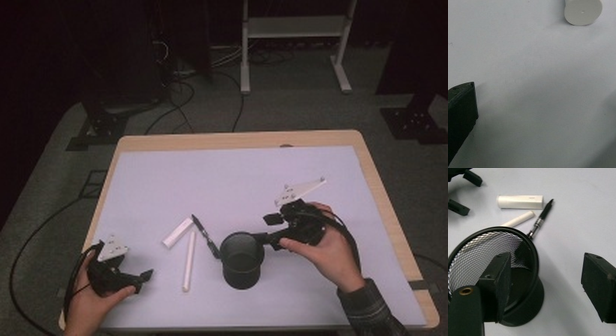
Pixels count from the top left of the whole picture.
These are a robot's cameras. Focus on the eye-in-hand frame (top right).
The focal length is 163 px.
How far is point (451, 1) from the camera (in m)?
0.145
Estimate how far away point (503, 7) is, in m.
0.140
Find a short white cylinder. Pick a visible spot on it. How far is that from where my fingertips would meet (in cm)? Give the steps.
Where the fingertips would meet: at (552, 87), depth ≈ 11.2 cm
Short white cylinder: at (582, 7), depth ≈ 11.4 cm
Forward = object depth - fingertip depth = 11.4 - 11.2 = 0.2 cm
Right of the fingertips ≈ 2.2 cm
Down from the fingertips ≈ -5.7 cm
Distance = sqrt(forward^2 + right^2 + down^2) = sqrt(0.2^2 + 2.2^2 + (-5.7)^2) = 6.1 cm
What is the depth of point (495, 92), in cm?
10.5
